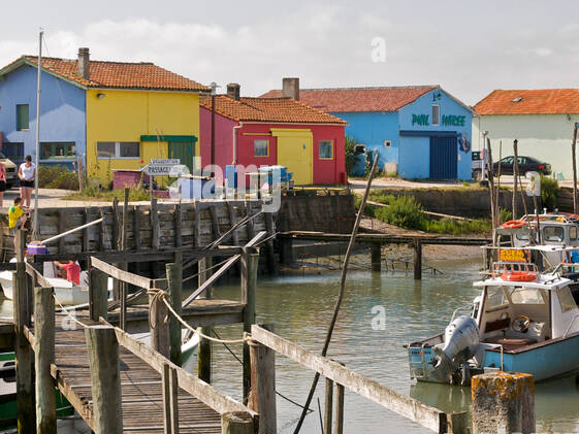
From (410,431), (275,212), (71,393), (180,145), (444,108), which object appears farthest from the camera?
(444,108)

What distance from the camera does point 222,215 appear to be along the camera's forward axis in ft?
119

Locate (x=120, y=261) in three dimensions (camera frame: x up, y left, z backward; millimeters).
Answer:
(-874, 3331, -23092)

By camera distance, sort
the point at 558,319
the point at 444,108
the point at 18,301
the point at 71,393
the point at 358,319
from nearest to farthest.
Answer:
the point at 71,393
the point at 18,301
the point at 558,319
the point at 358,319
the point at 444,108

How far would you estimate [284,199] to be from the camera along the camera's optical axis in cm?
4707

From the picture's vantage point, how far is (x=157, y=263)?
3961 cm

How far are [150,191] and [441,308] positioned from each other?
1106 centimetres

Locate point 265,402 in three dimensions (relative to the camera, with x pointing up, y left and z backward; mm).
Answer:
(-1770, 227, -11231)

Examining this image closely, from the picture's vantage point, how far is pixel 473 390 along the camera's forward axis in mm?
8757

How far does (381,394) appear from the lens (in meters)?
8.28

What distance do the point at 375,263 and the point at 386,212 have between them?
659 centimetres

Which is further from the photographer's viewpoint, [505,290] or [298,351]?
[505,290]

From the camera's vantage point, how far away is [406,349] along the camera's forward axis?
26691mm

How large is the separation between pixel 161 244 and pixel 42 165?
15.8 meters

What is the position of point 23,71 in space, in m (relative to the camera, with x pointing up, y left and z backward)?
(6.21, 11.36, -49.95)

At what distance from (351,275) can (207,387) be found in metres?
35.6

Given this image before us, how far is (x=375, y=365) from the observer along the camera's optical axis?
2513cm

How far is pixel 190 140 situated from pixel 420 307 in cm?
1945

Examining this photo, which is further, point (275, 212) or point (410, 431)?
point (275, 212)

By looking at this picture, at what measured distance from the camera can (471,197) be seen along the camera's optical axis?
187 ft

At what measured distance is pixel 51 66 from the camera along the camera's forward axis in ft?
163

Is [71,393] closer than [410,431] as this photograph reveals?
Yes

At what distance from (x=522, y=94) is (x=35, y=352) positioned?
64.0 metres
